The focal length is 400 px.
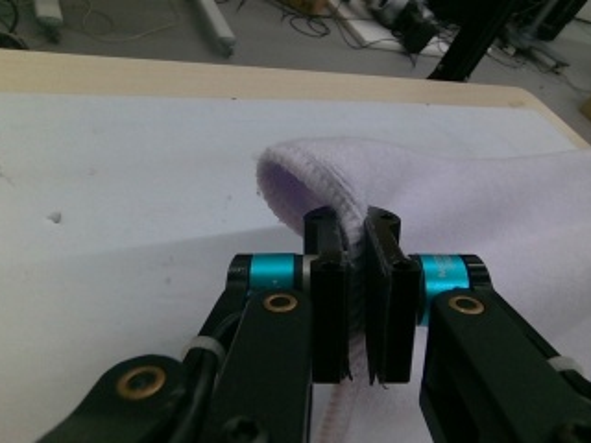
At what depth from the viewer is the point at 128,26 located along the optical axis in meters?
1.455

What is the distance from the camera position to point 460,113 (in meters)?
0.402

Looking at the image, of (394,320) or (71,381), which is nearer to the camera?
(394,320)

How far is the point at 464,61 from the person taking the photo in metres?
1.220

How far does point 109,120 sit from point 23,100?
4.5 centimetres

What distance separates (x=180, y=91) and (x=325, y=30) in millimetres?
1948

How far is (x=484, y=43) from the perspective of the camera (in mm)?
1185

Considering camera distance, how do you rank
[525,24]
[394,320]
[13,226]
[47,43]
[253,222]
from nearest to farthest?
[394,320] → [13,226] → [253,222] → [47,43] → [525,24]

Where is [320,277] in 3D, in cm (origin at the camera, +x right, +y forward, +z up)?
(0.5, 7.9, -1.1)

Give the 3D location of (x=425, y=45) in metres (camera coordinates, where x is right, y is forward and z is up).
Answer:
(0.706, 2.139, 0.955)

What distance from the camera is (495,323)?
0.063m

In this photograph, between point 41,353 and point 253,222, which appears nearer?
point 41,353

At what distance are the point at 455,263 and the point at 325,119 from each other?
24.6cm

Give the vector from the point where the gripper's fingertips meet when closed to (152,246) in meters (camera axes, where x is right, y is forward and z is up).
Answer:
(-0.081, 0.080, -0.004)

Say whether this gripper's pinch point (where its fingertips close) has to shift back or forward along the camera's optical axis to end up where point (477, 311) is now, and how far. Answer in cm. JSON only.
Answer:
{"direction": "back", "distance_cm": 4.6}

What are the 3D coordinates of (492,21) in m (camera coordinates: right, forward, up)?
(0.570, 1.134, 0.581)

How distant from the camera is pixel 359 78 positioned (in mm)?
406

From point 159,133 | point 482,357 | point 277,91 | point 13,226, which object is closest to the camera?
point 482,357

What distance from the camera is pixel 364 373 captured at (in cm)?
9.3

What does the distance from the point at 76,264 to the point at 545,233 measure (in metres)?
0.214

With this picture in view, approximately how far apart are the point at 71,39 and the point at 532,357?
157.6cm

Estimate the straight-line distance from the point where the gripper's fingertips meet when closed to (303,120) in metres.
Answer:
0.204

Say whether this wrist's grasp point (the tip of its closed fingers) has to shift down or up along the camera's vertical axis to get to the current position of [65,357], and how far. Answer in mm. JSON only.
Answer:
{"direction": "down", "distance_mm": 43}

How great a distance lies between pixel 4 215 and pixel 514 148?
0.410 meters

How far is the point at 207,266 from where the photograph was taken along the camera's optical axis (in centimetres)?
19.5

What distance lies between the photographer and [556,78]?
8.942 ft

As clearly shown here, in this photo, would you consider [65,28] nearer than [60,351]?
No
